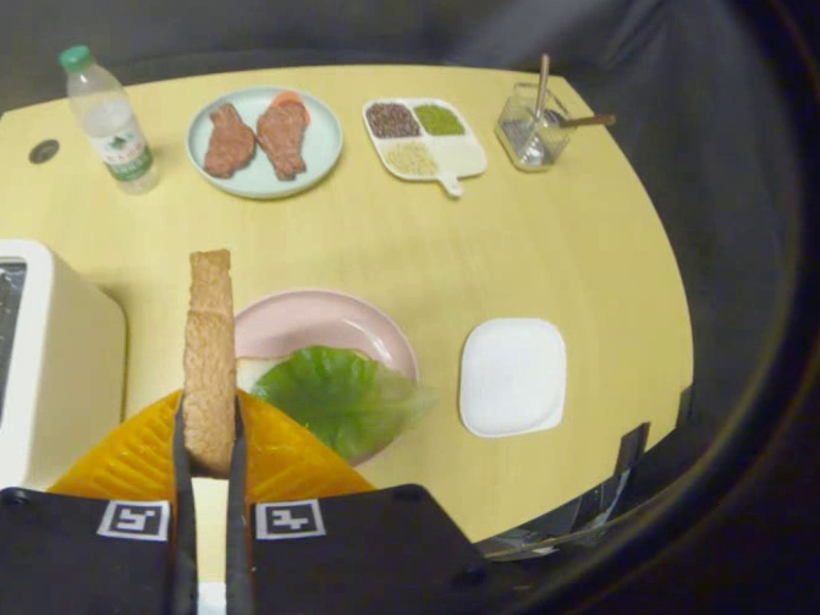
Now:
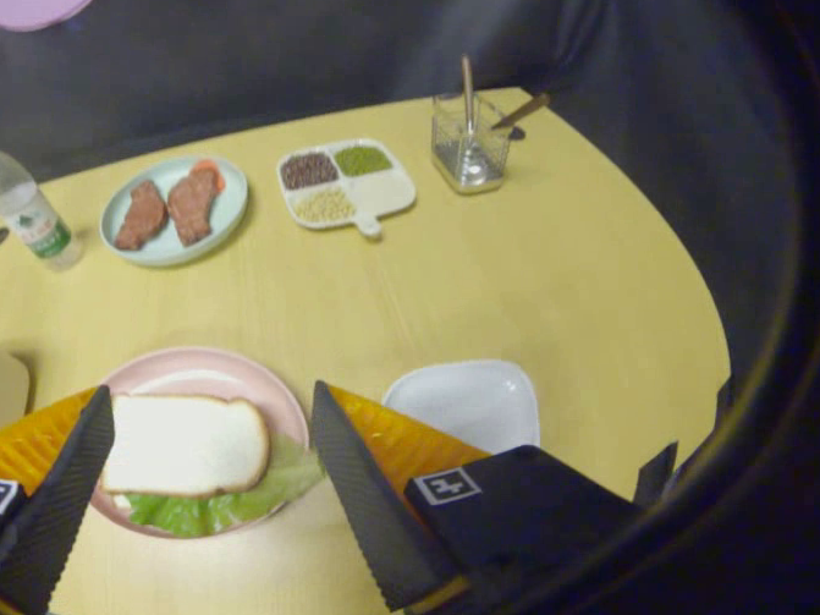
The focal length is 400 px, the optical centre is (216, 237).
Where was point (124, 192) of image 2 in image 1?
[203, 114]
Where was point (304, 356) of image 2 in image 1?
[400, 298]
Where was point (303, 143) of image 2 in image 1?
[383, 92]
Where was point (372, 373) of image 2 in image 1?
[454, 322]
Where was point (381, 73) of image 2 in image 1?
[448, 37]
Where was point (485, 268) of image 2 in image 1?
[537, 240]
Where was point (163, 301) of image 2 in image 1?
[262, 236]
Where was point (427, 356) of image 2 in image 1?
[494, 308]
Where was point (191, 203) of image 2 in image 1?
[282, 136]
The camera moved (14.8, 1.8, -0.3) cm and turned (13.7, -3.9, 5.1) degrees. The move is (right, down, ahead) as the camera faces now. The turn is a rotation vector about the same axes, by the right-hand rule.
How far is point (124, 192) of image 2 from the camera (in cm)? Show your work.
In image 1: (203, 114)
Lens distortion: too large to triangulate
Depth ≈ 59.0 cm
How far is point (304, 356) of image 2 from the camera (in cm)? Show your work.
In image 1: (400, 298)
Lens distortion: too large to triangulate
Depth ≈ 34.8 cm
